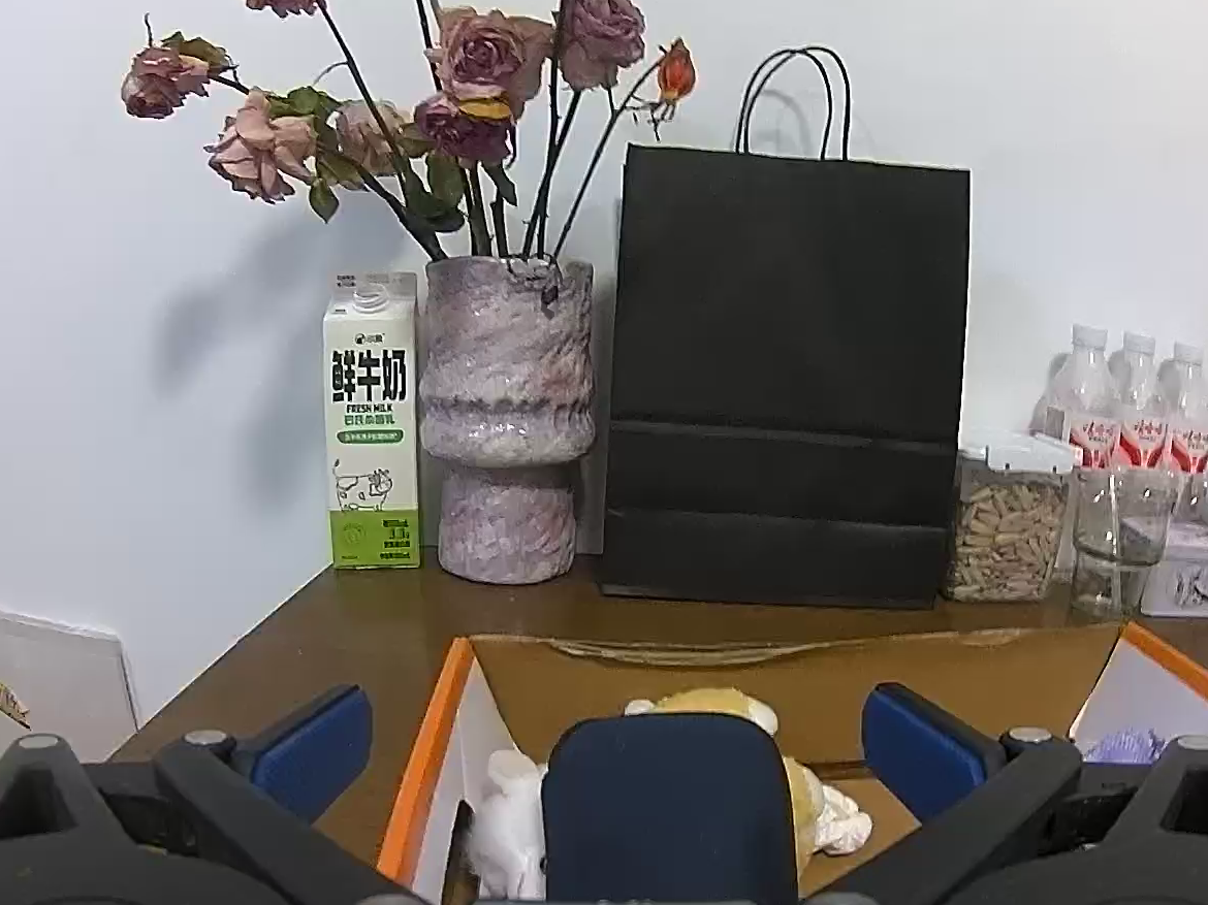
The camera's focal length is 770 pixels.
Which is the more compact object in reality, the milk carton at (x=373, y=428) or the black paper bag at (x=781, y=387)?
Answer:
the milk carton
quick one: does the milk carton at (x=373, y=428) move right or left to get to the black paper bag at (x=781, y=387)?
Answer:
right
